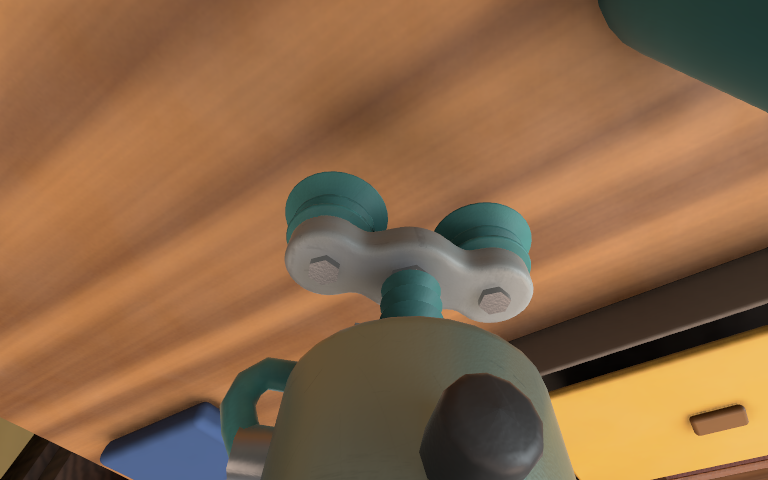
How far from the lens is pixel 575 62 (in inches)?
5.59

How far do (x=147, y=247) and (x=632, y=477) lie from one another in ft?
0.984

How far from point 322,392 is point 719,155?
18.0 cm

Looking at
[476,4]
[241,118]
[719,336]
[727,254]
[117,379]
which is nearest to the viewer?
[476,4]

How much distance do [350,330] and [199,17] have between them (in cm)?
12.7

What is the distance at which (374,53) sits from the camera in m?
0.143

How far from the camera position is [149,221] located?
189 millimetres

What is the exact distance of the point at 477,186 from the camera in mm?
172

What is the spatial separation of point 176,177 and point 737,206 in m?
0.238

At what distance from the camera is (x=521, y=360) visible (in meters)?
0.069

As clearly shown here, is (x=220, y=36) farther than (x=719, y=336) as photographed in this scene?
No

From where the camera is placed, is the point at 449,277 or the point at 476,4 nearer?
the point at 449,277

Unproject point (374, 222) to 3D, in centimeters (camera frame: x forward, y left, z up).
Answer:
(12.8, 0.3, 0.5)

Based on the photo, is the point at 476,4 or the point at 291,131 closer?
the point at 476,4

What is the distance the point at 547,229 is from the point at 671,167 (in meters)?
0.052

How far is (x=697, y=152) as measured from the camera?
159 mm

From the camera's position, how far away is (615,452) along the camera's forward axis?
228mm

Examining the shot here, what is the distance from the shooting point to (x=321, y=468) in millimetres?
52

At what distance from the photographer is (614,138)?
0.516 ft

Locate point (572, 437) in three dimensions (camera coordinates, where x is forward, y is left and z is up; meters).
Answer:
(0.221, -0.102, -0.106)

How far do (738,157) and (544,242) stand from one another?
0.078m

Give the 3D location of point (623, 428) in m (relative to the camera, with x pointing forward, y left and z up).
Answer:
(0.214, -0.125, -0.098)

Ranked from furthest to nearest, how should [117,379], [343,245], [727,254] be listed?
1. [117,379]
2. [727,254]
3. [343,245]
